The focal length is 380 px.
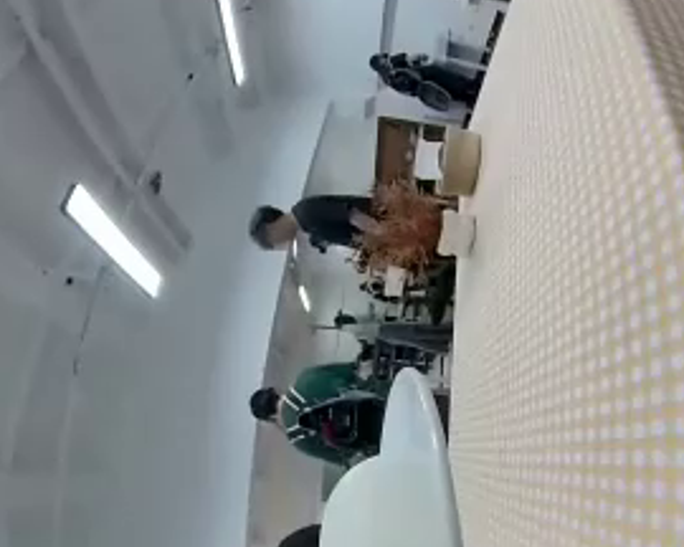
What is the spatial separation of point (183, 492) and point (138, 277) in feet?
6.787

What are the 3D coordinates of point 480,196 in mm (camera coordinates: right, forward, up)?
(317, 886, 194)

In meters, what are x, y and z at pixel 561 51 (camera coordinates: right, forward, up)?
(0.274, 0.459, 0.324)

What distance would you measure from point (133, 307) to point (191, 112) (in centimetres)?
226.3

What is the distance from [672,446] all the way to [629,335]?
94 millimetres

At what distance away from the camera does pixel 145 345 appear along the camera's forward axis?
13.721 feet

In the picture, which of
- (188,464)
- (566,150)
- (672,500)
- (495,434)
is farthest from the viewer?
(188,464)

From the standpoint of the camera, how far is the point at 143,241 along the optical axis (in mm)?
4119

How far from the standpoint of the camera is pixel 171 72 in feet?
13.291

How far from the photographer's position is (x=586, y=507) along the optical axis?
0.226 meters

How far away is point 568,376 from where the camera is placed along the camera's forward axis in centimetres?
31.0

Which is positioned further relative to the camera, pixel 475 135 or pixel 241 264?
pixel 241 264

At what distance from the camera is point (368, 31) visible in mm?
4777

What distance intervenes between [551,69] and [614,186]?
31.5 centimetres

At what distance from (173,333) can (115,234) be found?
182.5cm

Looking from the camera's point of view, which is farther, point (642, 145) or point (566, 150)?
point (566, 150)

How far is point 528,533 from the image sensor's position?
0.325 metres

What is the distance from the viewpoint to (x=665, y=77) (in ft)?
0.776

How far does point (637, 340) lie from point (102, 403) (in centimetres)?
454.6

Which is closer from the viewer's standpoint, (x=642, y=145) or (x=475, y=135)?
(x=642, y=145)

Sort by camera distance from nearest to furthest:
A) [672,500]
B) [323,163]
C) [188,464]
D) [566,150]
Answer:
[672,500] → [566,150] → [188,464] → [323,163]

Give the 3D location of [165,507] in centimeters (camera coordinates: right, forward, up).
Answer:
(-185.9, 332.2, -213.4)

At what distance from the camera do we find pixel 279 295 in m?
4.494
